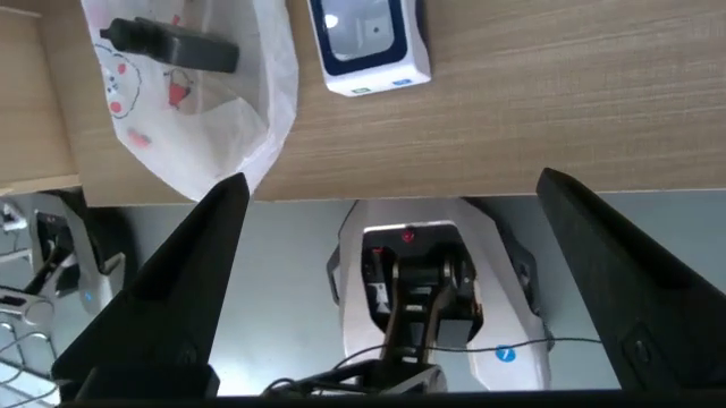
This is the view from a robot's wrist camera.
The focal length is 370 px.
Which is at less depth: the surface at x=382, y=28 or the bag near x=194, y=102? the surface at x=382, y=28
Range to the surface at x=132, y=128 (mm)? about 437 mm
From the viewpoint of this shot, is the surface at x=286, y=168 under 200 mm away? nope
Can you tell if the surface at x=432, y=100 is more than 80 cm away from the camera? nope
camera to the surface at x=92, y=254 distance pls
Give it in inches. about 61.9 in
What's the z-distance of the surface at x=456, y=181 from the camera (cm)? about 38.1 cm
